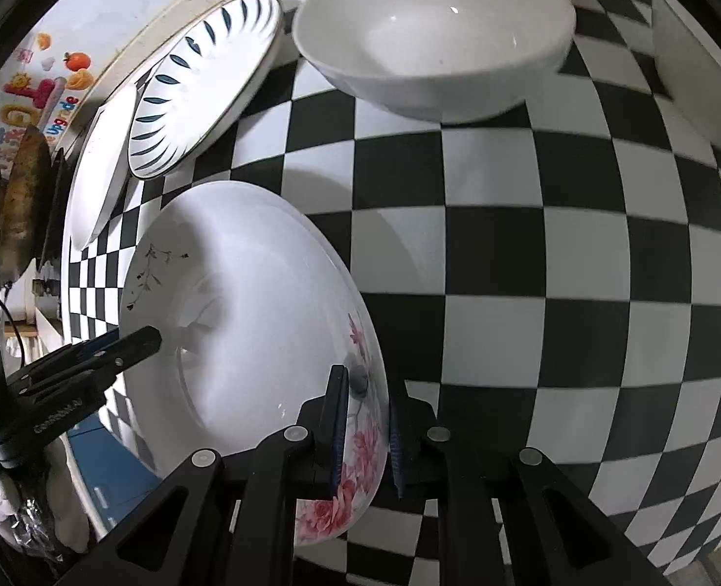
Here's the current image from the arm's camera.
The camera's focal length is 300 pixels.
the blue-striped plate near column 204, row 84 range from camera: 8.0 in
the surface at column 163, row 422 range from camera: 7.2 in
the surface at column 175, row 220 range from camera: 5.9 in
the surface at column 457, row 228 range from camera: 5.3 in
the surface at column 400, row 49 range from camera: 5.5 in
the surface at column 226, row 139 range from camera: 7.4 in
